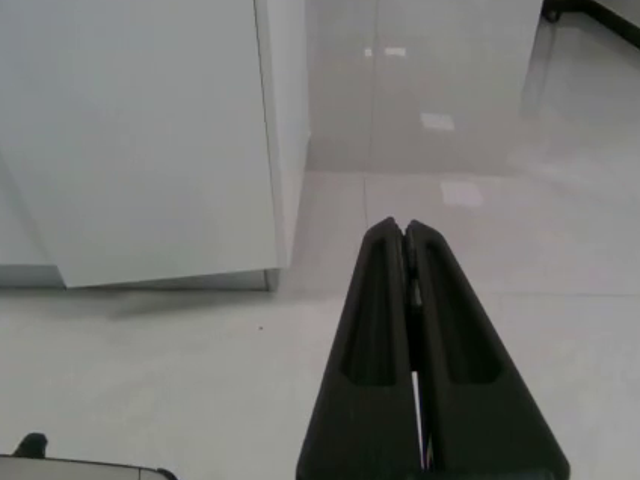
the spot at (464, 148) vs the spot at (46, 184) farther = the spot at (464, 148)
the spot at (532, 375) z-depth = 0.86 m
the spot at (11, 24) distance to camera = 0.72 m
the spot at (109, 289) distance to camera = 1.10 m
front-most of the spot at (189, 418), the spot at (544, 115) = the spot at (189, 418)
